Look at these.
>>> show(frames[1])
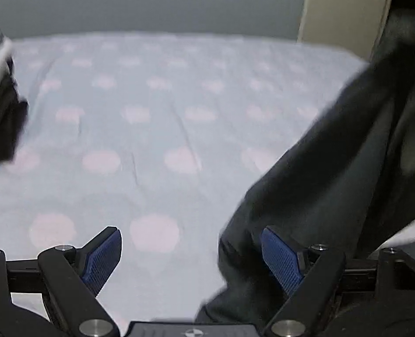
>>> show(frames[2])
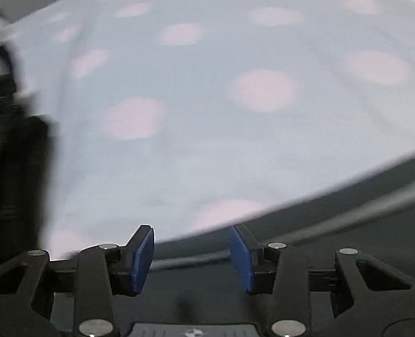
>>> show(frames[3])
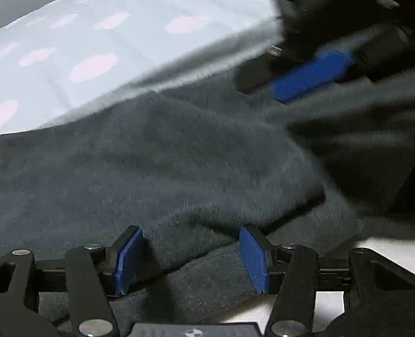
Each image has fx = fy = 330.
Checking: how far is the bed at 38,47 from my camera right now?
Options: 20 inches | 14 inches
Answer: 20 inches
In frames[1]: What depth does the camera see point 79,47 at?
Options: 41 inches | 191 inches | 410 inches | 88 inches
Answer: 41 inches
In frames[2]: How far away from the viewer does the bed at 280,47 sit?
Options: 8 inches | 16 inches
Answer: 16 inches
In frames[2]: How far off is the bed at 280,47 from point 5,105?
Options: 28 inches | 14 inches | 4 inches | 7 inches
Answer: 14 inches
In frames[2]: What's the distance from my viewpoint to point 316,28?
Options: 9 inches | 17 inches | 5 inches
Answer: 17 inches
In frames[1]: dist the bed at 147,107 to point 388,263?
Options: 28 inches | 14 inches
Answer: 28 inches
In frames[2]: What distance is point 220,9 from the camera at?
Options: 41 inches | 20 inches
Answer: 20 inches
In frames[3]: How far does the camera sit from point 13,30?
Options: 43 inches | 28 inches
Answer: 28 inches
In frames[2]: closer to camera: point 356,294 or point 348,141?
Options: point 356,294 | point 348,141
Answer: point 356,294
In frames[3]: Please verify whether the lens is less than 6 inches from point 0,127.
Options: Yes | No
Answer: No
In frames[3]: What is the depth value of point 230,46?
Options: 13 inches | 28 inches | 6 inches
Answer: 13 inches
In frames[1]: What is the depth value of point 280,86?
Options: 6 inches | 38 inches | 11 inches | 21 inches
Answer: 38 inches
